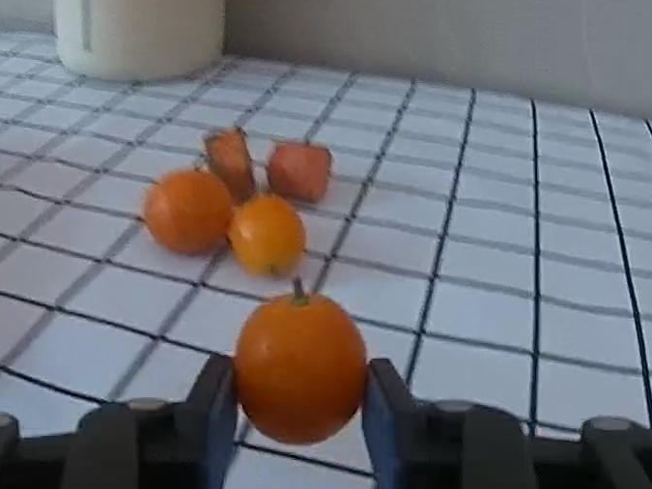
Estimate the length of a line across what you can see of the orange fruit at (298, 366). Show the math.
Actual size ≈ 3.0 cm
Edges: (259, 306), (339, 430)
Size in pixels = √((339 - 259)² + (430 - 306)²) = 148 px
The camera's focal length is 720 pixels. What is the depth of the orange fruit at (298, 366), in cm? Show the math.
Depth = focal length × actual size / size in pixels = 720 × 3.0 / 148 = 14.6 cm
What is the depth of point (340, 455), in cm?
22.6
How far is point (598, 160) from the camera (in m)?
0.452
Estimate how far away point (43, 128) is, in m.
0.446
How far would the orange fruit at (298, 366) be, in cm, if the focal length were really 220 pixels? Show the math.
Depth = focal length × actual size / size in pixels = 220 × 3.0 / 148 = 4.5 cm
